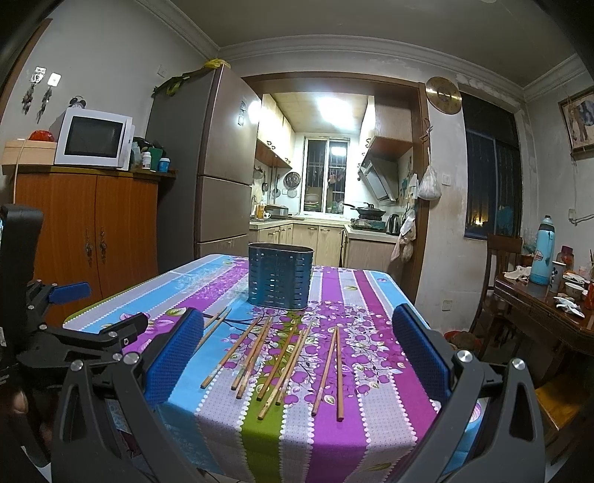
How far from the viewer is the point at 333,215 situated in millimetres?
3862

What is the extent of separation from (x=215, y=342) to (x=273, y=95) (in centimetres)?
275.3

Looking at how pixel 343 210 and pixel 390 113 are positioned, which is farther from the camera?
pixel 343 210

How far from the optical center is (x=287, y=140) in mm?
3250

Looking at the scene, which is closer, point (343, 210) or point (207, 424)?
point (207, 424)

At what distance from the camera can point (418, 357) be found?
0.080m

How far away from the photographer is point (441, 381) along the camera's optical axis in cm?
6.0

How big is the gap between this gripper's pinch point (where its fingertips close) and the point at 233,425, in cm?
19.3

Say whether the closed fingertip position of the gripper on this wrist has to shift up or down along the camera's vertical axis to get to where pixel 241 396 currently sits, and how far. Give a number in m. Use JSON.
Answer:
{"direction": "down", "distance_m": 0.158}

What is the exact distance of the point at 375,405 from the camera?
234 mm

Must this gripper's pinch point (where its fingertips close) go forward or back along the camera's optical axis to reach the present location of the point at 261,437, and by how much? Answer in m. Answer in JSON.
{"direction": "forward", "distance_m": 0.054}

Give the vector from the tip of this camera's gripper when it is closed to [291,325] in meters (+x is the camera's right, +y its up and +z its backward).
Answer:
(-0.015, -0.126, -0.318)

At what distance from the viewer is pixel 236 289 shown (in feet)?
2.016

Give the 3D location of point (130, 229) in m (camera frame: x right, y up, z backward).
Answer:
(-0.810, 0.078, -0.885)

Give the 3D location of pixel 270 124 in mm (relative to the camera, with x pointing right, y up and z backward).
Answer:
(-326, 1443, -2436)

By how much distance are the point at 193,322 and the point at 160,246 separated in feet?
4.355

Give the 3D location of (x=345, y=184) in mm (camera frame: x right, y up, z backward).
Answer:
(816, 1059, -3787)

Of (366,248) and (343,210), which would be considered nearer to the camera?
(366,248)

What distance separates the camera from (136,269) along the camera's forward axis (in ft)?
3.090

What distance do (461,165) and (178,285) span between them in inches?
77.61

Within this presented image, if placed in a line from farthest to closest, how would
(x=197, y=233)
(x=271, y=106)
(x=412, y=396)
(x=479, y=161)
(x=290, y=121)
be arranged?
(x=290, y=121), (x=271, y=106), (x=479, y=161), (x=197, y=233), (x=412, y=396)

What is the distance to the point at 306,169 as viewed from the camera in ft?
12.613

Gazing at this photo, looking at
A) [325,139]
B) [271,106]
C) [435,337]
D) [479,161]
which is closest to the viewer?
[435,337]

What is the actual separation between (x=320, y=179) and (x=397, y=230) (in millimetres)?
2123

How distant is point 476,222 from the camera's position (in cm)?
147.5

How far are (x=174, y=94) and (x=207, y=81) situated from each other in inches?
11.29

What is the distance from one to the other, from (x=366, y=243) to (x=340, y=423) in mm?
1758
